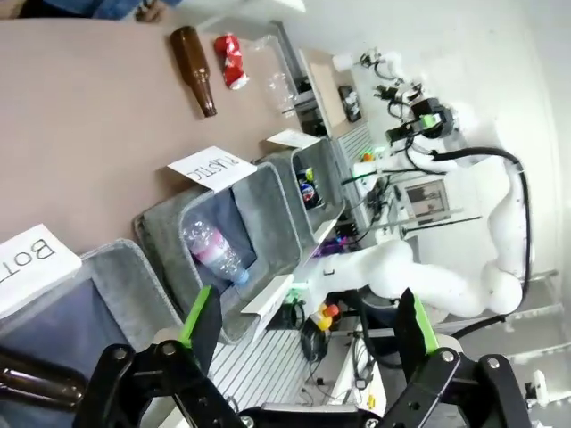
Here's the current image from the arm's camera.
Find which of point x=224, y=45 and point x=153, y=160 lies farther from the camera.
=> Point x=224, y=45
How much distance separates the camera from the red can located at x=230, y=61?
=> About 65.6 cm
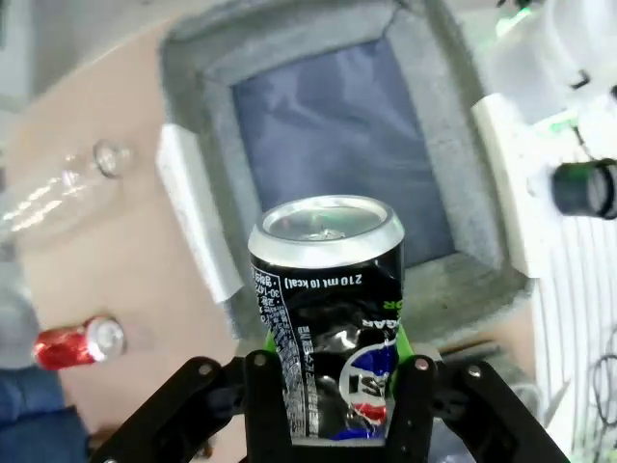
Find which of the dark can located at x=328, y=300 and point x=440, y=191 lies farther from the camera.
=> Point x=440, y=191
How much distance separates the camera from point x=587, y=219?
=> About 32.9 cm
